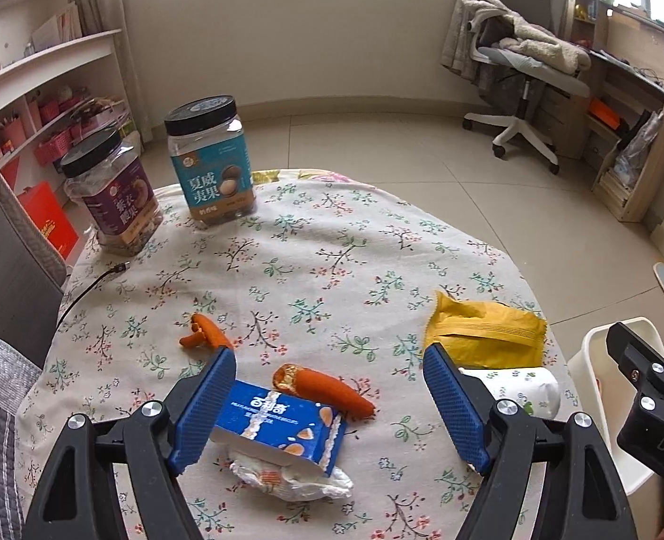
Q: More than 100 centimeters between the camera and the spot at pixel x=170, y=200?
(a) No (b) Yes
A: a
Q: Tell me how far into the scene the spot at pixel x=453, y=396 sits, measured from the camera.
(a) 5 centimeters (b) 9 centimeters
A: b
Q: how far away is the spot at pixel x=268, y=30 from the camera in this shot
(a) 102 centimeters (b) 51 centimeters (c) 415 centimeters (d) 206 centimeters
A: a
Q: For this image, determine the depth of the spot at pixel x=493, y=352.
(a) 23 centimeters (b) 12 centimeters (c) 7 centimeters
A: a
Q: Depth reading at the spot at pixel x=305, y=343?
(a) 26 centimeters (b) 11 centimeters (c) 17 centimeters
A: a
